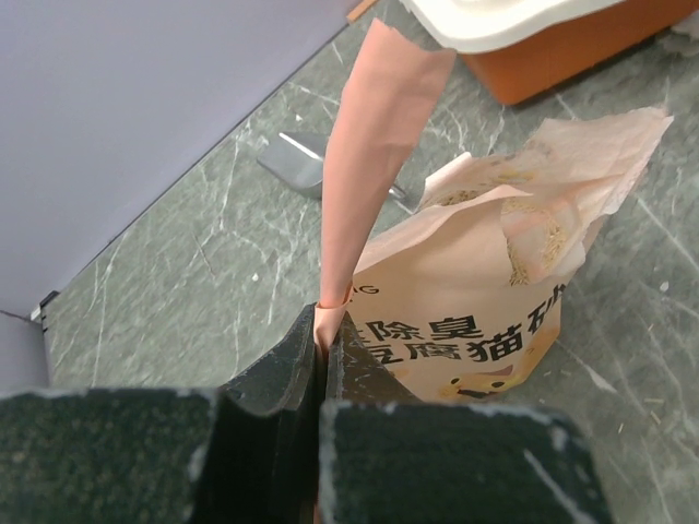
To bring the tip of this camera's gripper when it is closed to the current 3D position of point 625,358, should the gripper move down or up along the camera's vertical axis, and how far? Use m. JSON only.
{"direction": "down", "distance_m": 0.051}

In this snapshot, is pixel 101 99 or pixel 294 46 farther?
pixel 294 46

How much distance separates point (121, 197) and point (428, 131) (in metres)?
0.49

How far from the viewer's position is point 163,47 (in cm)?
58.3

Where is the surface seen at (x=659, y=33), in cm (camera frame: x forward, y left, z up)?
(41.5, -30.5, 22.7)

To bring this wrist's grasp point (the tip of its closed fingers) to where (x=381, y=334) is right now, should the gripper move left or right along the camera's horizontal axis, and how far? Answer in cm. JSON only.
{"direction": "right", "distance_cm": 2.0}

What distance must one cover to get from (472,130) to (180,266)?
1.345 feet

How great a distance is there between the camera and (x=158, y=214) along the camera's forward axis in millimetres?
661

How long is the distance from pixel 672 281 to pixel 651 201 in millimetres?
73

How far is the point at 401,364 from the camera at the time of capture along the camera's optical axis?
7.97 inches

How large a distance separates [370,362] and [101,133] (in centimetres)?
66.2

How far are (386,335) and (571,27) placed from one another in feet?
1.09

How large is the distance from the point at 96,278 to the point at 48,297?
5.27 inches

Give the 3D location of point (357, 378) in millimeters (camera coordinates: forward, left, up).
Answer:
(84, -2, -22)

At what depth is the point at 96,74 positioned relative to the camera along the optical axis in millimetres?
562

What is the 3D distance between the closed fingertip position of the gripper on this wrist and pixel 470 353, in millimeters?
87

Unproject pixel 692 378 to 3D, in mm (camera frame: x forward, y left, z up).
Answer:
(287, -234, -77)

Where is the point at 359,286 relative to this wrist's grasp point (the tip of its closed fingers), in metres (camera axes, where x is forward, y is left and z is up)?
(0.012, -0.010, 0.010)

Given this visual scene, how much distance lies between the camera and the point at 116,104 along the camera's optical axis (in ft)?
1.95

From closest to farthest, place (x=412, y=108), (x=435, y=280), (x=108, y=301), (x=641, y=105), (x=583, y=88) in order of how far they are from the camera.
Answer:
(x=412, y=108) < (x=435, y=280) < (x=641, y=105) < (x=583, y=88) < (x=108, y=301)

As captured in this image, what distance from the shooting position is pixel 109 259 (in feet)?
2.19

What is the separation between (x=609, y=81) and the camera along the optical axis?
1.374 ft

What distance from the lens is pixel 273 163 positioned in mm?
570

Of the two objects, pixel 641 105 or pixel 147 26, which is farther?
pixel 147 26

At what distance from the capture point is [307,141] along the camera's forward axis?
22.39 inches

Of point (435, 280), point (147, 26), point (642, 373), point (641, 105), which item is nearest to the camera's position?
point (435, 280)

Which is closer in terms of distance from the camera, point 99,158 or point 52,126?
point 52,126
